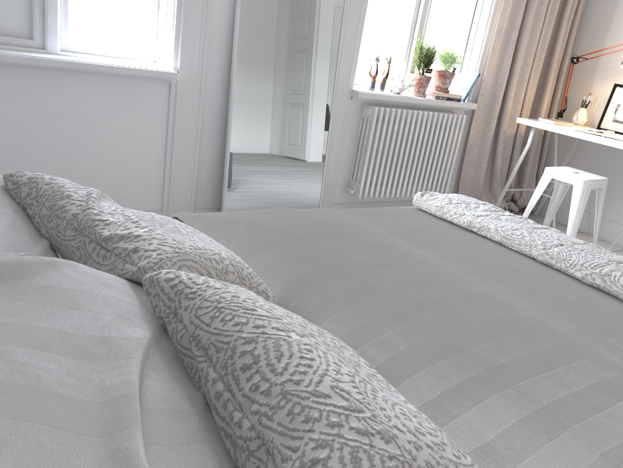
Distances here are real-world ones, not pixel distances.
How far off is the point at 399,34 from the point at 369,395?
336 centimetres

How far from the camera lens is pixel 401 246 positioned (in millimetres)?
1421

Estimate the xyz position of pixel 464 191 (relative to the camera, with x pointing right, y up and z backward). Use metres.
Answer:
(1.19, 0.31, -4.18)

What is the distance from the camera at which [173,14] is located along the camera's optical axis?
8.70 feet

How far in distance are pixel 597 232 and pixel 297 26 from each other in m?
2.36

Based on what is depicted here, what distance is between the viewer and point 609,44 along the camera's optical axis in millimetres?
3947

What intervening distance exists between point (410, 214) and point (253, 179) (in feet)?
4.47

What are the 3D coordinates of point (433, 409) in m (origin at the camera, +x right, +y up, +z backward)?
(0.19, -0.27, -0.82)

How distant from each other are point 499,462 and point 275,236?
782 millimetres

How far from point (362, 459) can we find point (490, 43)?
387cm

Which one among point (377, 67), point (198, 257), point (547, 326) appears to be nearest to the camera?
point (198, 257)

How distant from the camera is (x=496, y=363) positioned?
917mm

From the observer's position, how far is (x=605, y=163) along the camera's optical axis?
159 inches

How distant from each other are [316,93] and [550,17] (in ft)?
6.62

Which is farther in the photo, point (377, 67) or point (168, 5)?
point (377, 67)

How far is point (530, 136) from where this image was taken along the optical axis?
382 centimetres

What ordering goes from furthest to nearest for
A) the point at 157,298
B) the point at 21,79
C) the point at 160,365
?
the point at 21,79 → the point at 157,298 → the point at 160,365

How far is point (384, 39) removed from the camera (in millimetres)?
3508

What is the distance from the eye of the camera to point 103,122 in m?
2.66

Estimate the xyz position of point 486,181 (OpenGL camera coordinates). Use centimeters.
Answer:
(136, 39, -419)

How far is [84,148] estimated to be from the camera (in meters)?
2.66

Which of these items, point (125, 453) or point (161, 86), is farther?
point (161, 86)

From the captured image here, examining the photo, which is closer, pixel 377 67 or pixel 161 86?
pixel 161 86
